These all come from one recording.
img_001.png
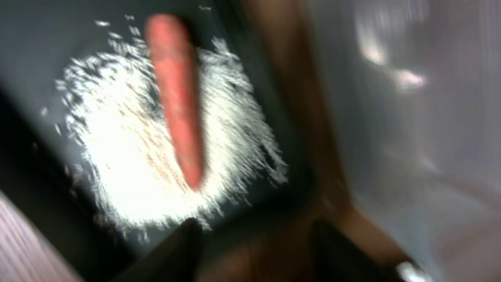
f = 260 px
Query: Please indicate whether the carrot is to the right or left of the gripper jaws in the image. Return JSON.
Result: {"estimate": "left"}
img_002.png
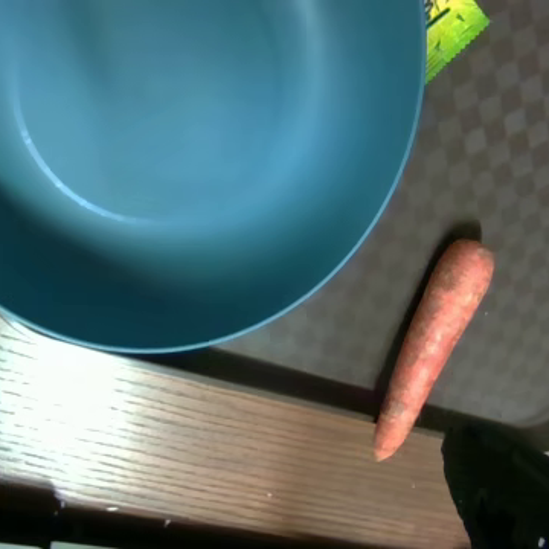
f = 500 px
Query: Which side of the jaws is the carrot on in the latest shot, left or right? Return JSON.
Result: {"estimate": "right"}
